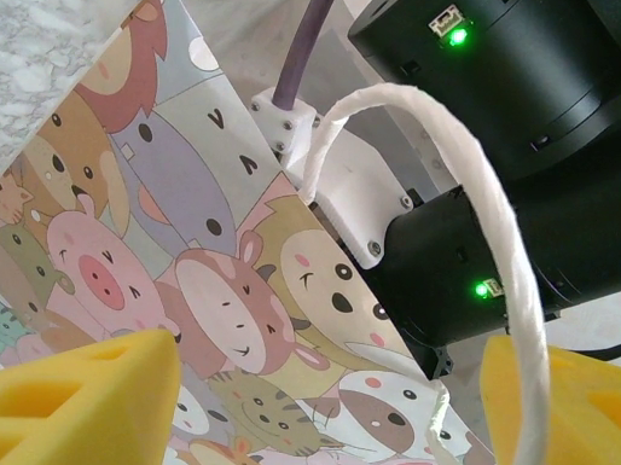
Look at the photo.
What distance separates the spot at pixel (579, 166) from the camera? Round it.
0.13 meters
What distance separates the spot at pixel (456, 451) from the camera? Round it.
0.16 meters
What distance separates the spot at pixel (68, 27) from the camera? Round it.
0.43 meters
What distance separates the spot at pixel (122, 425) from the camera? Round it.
0.07 meters
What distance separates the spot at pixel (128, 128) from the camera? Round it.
0.15 meters
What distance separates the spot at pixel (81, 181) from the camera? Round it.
0.18 meters
